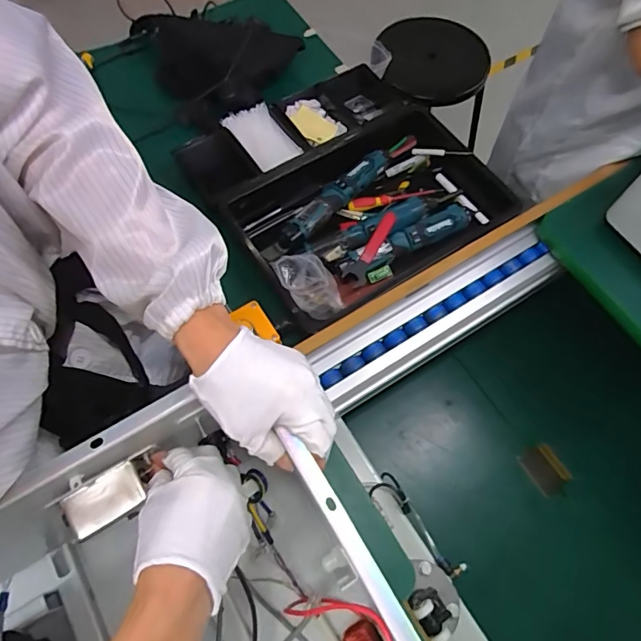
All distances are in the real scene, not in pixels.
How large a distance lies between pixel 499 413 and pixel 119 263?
862 mm

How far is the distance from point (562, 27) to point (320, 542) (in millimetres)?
814

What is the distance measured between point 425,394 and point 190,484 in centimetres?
71.1

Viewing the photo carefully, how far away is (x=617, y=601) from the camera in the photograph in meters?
0.861

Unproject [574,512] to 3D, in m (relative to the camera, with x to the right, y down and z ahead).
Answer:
(0.490, 0.370, 0.914)

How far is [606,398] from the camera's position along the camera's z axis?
961 mm

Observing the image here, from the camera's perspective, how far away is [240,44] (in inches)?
37.15

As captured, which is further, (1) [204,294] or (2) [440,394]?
(2) [440,394]

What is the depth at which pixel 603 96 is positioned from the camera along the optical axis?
2.380 feet

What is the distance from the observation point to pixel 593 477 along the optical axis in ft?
3.048

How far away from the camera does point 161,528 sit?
1.115 ft

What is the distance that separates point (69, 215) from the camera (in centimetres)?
34.5

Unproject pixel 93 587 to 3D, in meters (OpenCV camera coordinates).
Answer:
(-0.242, 0.285, 0.506)

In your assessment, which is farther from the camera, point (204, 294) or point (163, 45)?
point (163, 45)

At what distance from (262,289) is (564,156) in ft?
1.923

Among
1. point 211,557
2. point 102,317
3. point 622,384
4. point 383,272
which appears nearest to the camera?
point 211,557

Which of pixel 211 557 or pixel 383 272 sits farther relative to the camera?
pixel 383 272

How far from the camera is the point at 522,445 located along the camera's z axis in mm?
970

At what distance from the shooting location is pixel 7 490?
345 mm

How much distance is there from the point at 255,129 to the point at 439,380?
0.620 metres

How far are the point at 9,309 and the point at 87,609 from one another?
0.342 meters

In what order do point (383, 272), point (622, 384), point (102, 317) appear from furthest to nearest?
point (622, 384)
point (383, 272)
point (102, 317)

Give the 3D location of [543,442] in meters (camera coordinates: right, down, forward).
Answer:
(0.458, 0.250, 0.972)
